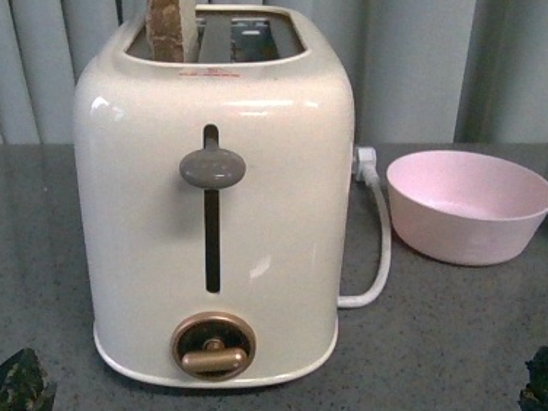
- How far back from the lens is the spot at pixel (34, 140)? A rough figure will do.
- Roughly 61 centimeters.
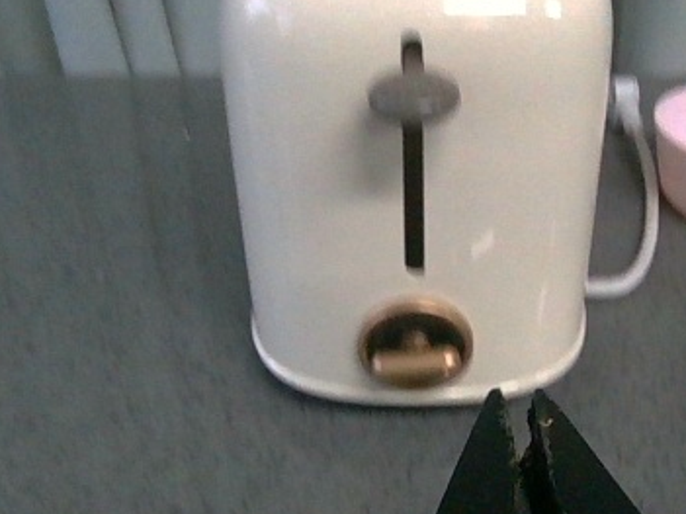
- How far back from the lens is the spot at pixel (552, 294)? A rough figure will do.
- Roughly 26 centimeters.
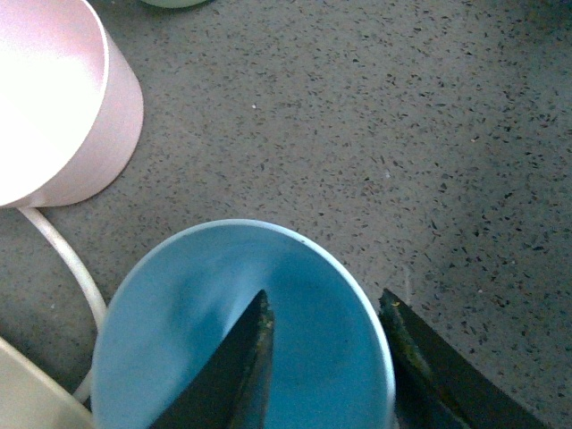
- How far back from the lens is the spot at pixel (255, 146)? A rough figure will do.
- Roughly 19 centimeters.
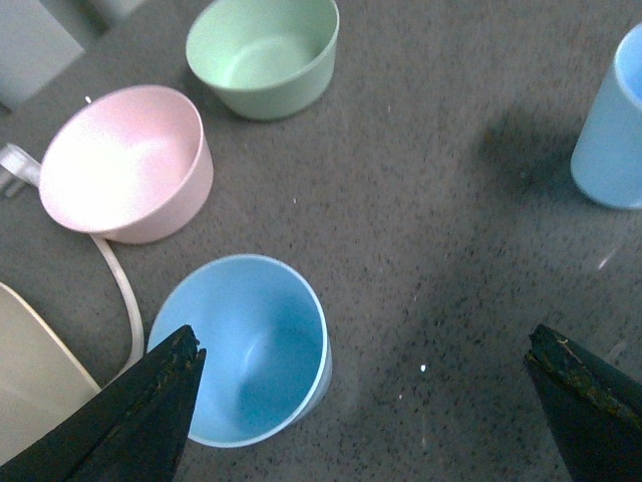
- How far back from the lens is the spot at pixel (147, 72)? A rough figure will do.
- Roughly 37 centimeters.
